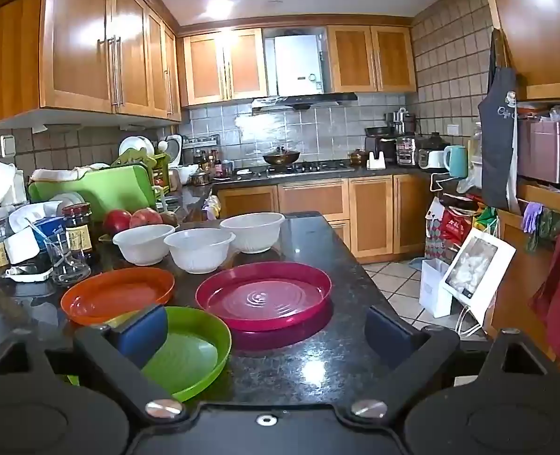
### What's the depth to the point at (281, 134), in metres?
The camera is separated from the point at (281, 134) by 3.228m.

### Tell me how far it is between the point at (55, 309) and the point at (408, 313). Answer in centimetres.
Going straight from the point at (55, 309) to the point at (408, 313) covers 211.2cm.

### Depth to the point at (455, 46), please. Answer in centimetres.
The range from the camera to the point at (455, 46) is 209.4cm.

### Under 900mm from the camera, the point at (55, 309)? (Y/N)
Y

